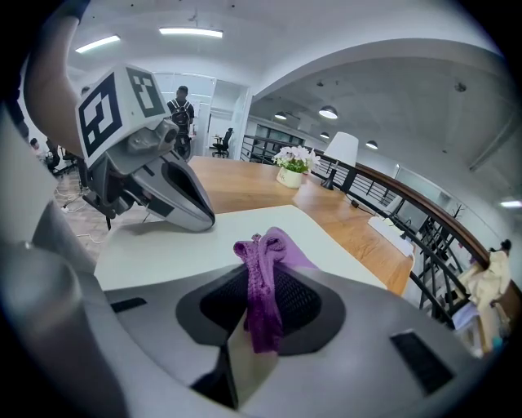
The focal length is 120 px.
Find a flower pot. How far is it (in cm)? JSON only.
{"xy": [287, 177], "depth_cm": 56.3}
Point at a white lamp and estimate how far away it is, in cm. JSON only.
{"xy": [343, 147], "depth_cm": 62.3}
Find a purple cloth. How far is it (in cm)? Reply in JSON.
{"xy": [271, 248], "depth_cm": 11.0}
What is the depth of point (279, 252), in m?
0.11
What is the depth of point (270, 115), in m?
4.92
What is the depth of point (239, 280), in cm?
8.4
